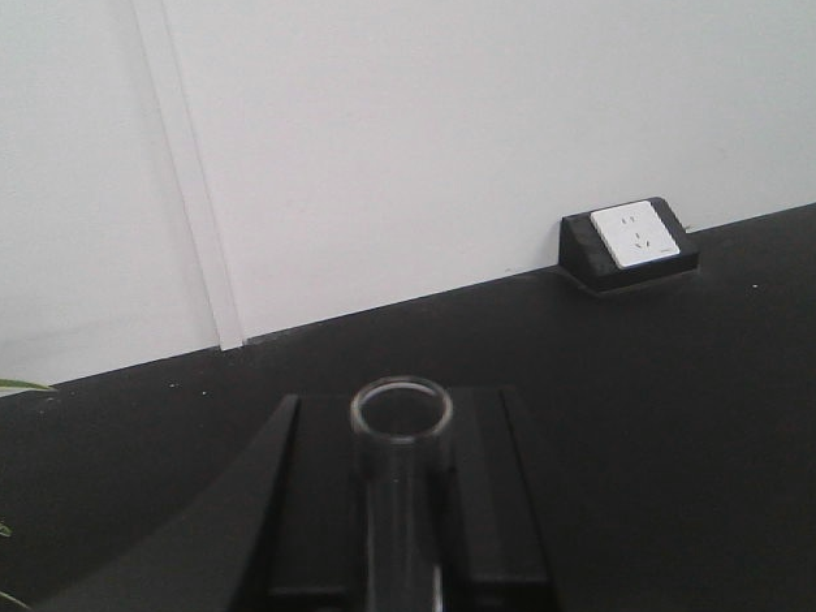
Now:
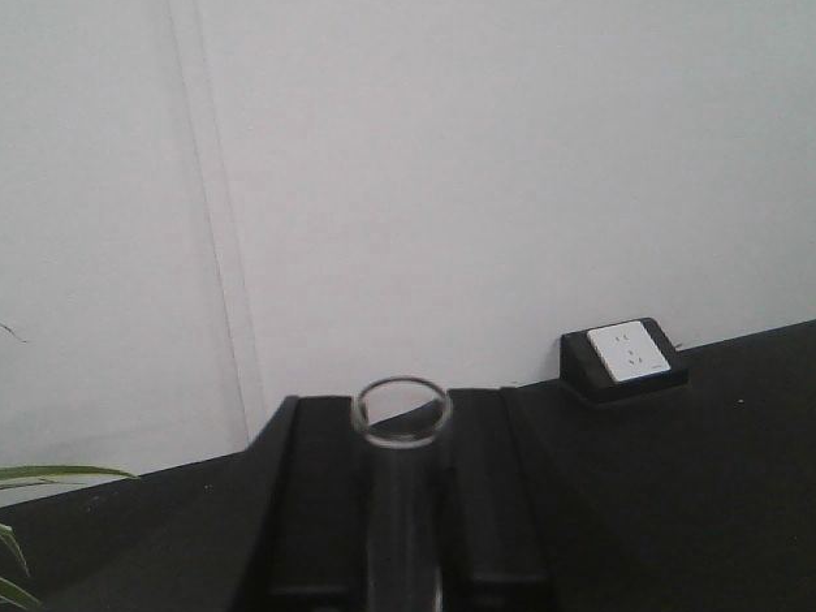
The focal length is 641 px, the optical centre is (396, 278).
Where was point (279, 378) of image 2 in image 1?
[250, 272]
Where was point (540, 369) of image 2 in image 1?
[537, 253]
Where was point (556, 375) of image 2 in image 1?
[554, 261]
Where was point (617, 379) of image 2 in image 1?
[622, 265]
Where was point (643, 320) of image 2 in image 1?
[652, 201]
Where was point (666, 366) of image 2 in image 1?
[676, 250]
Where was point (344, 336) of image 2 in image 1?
[319, 221]
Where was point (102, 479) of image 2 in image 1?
[55, 380]
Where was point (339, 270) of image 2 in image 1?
[310, 143]
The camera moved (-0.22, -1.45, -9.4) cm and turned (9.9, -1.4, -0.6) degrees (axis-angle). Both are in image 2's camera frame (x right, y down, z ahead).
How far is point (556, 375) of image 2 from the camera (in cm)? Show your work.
Match in image 1: (554, 261)
Lens distortion: small
With the camera's turn undone = (554, 261) rotated by (-9.9, 1.4, 0.6) degrees = (572, 374)
Parallax in x = 572 - 556 = 16 px
Pixels from centre = 572 - 396 = 176 px
Depth = (focal length * move right - pixels from centre * move ahead) / parallax = (641 * (-0.22) - 176 * (-9.4)) / 16 = (-141.02 - (-1654.4)) / 16 = 1513.38 / 16 = 94.6 cm
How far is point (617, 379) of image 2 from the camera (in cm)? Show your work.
Match in image 1: (622, 265)
Lens distortion: small
With the camera's turn undone = (622, 265) rotated by (-9.9, 1.4, 0.6) degrees = (642, 379)
Parallax in x = 642 - 617 = 25 px
Pixels from centre = 642 - 396 = 246 px
Depth = (focal length * move right - pixels from centre * move ahead) / parallax = (641 * (-0.22) - 246 * (-9.4)) / 25 = (-141.02 - (-2312.4)) / 25 = 2171.38 / 25 = 86.9 cm
